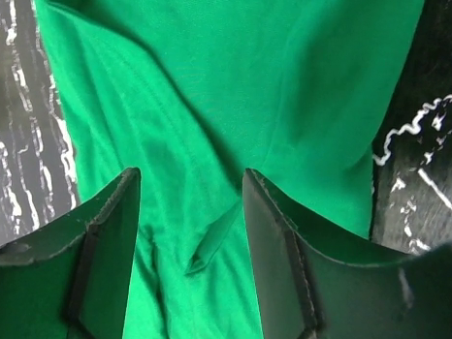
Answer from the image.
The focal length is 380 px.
forward gap from the jaw tips along the tool axis to the green fabric near 226,29: 5.9 cm
the green fabric near 226,29 horizontal side vs hand: right
